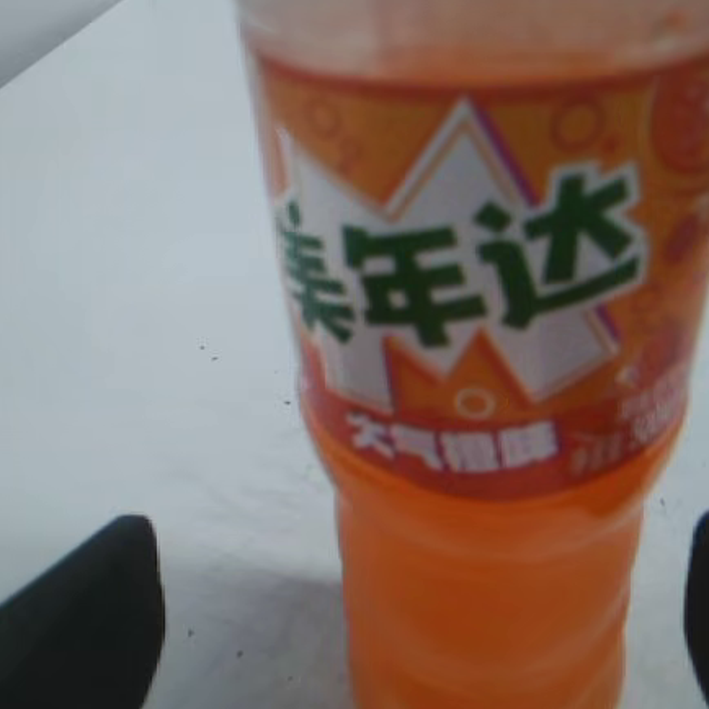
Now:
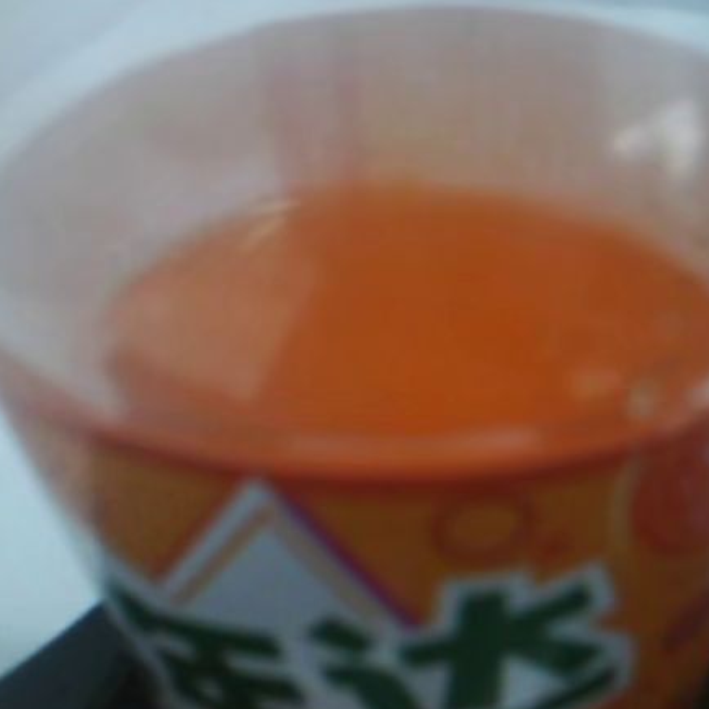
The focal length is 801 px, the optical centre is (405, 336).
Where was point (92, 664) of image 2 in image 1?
on the gripper
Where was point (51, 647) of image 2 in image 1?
on the gripper
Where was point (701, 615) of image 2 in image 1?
on the gripper
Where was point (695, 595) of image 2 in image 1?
on the gripper
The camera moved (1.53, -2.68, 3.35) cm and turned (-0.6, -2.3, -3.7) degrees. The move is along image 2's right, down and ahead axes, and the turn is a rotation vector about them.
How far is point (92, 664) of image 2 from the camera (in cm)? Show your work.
Same point in image 1: it moves with the camera, so can't triangulate
Depth ≈ 7.9 cm
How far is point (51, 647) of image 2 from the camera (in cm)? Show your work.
Same point in image 1: it moves with the camera, so can't triangulate
Depth ≈ 8.3 cm
